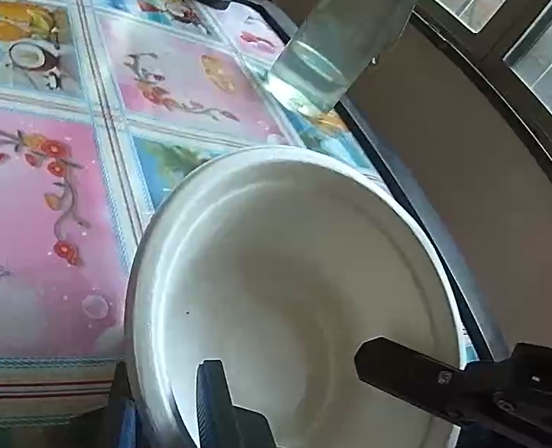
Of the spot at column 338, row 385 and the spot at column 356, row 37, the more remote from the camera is the spot at column 356, row 37.
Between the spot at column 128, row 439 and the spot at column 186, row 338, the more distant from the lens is the spot at column 186, row 338.
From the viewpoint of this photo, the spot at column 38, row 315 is 130 mm away.
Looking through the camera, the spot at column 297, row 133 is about 348 mm away.
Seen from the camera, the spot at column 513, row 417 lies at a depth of 115 mm.
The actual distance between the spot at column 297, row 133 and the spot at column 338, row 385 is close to 221 mm.
